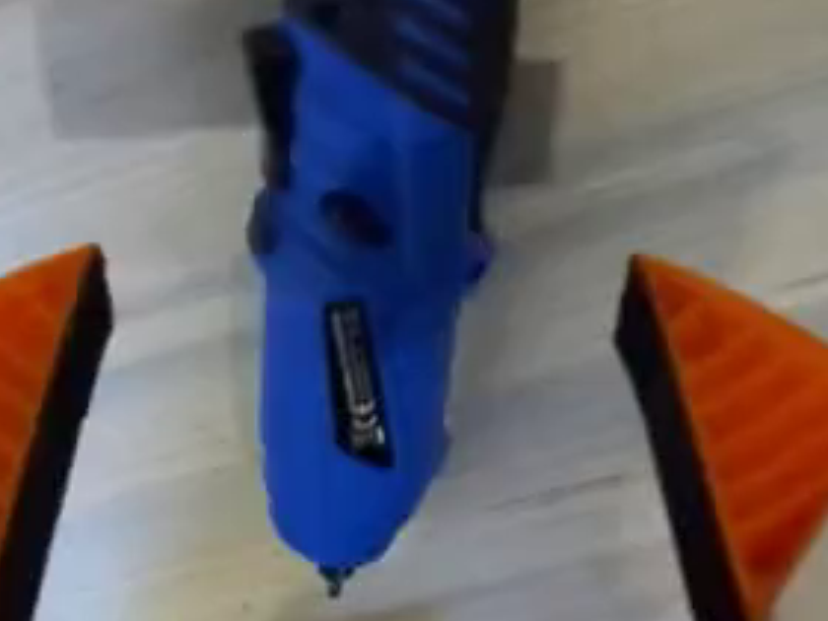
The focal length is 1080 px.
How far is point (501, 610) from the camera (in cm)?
36.3
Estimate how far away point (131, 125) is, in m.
0.256
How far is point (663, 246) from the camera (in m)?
0.282
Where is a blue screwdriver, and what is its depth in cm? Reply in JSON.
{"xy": [374, 178], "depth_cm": 22.3}
